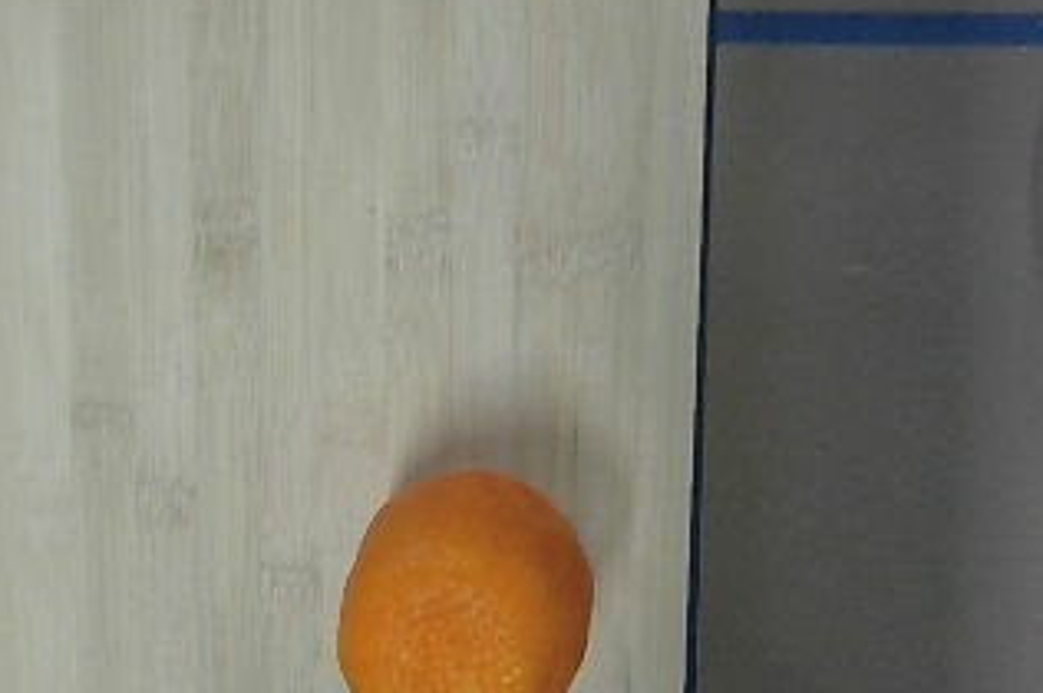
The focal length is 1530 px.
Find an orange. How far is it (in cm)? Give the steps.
Location: (470, 602)
Opposite edges: (350, 566), (592, 632)
Size in the image = sqrt((592 - 350)**2 + (632 - 566)**2) = 251 px
Physical size ~ 7.1 cm
Distance from the camera = focal length * physical size / size in the image = 1530 * 7.1 / 251 = 43.3 cm
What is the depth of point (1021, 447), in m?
0.482
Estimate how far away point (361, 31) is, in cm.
45.2
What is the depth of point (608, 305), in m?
0.467
